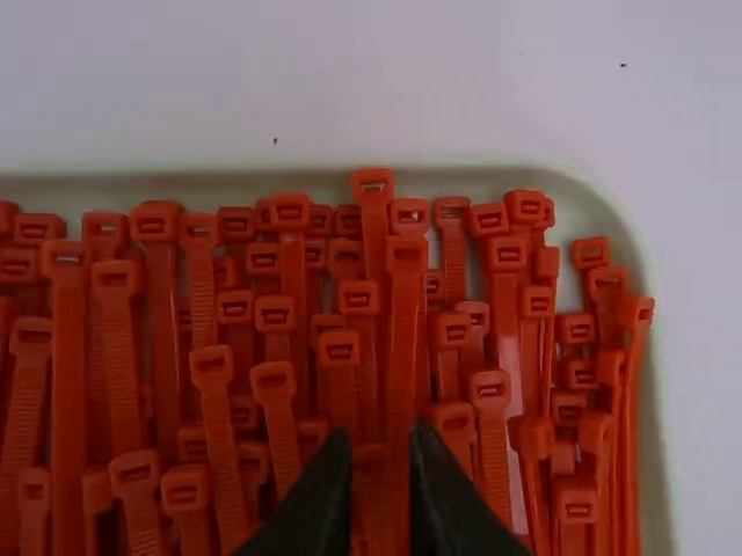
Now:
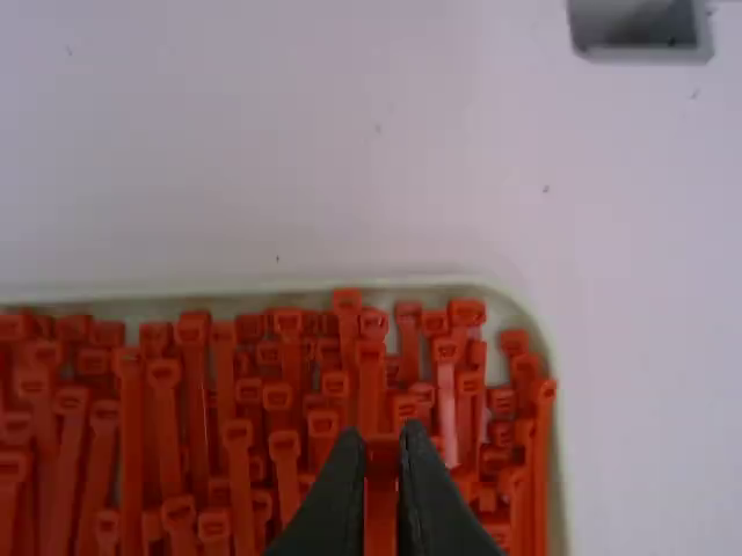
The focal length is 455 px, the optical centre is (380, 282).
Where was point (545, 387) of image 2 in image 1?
[638, 307]
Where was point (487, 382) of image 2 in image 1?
[557, 306]
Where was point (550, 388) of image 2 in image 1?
[645, 308]
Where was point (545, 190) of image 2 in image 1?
[626, 64]
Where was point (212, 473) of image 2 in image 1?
[184, 418]
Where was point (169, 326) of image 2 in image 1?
[125, 218]
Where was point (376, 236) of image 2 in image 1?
[406, 116]
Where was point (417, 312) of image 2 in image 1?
[465, 208]
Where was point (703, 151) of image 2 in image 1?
out of view
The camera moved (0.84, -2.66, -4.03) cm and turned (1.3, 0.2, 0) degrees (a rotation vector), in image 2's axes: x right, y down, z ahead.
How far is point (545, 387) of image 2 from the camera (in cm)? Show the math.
Same point in image 1: (638, 307)
Lens distortion: small
Without the rotation = (638, 307) rotated by (-1.3, -0.2, 0) degrees = (636, 317)
Disparity in x = 636 - 545 = 91 px
Pixels from centre = 636 - 380 = 256 px
Depth = (focal length * move right - pixels from centre * move ahead) / disparity = (455 * 0.84 - 256 * (-4.03)) / 91 = (382.2 - (-1031.68)) / 91 = 1413.88 / 91 = 15.5 cm
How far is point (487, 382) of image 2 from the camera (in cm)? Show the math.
Same point in image 1: (557, 306)
Lens distortion: small
Without the rotation = (557, 306) rotated by (-1.3, -0.2, 0) degrees = (555, 316)
Disparity in x = 555 - 487 = 68 px
Pixels from centre = 555 - 380 = 175 px
Depth = (focal length * move right - pixels from centre * move ahead) / disparity = (455 * 0.84 - 175 * (-4.03)) / 68 = (382.2 - (-705.25)) / 68 = 1087.45 / 68 = 16.0 cm
